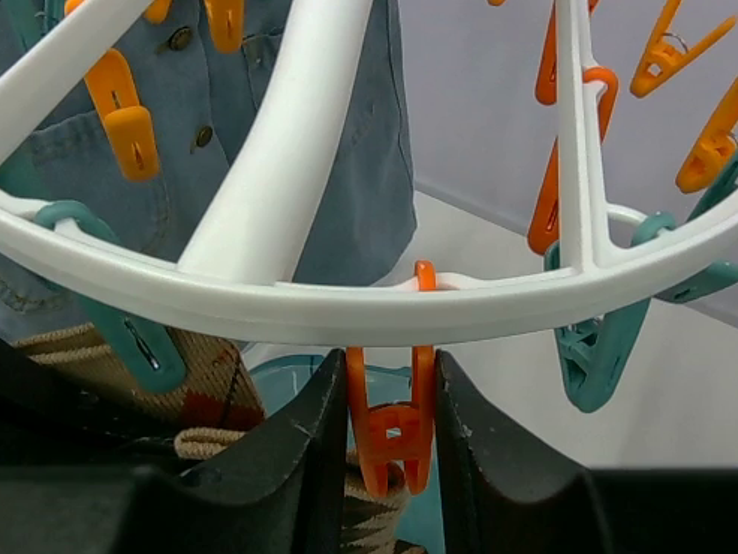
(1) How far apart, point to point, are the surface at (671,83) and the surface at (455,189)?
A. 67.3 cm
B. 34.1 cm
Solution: B. 34.1 cm
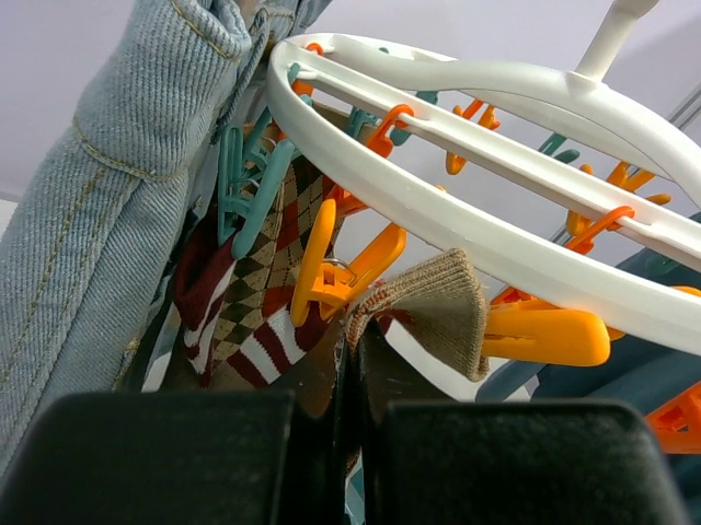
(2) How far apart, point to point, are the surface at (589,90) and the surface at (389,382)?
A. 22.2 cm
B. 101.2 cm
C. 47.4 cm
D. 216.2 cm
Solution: A. 22.2 cm
